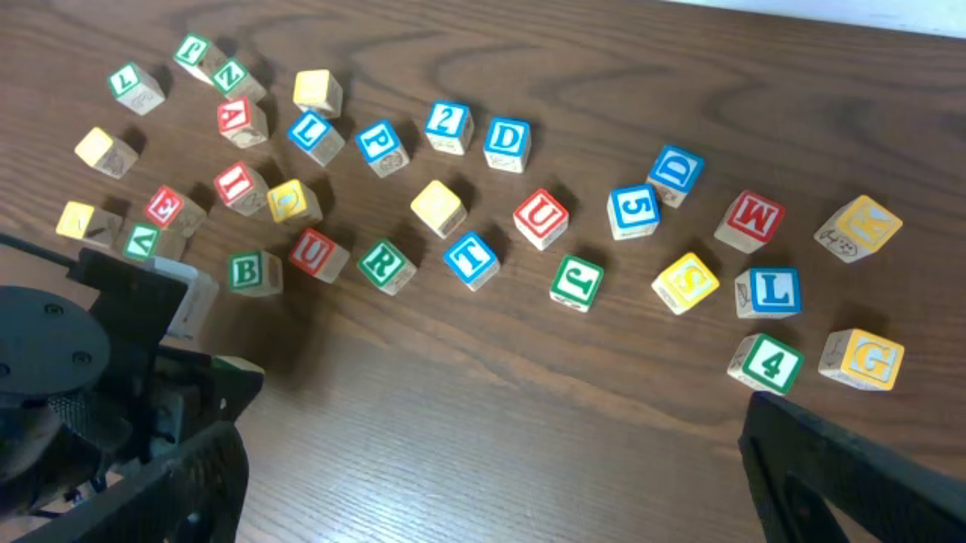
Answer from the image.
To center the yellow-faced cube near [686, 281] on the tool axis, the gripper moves 14.1 centimeters to the right and 7.5 centimeters down.
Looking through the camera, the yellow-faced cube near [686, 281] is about 33.4 centimeters away.
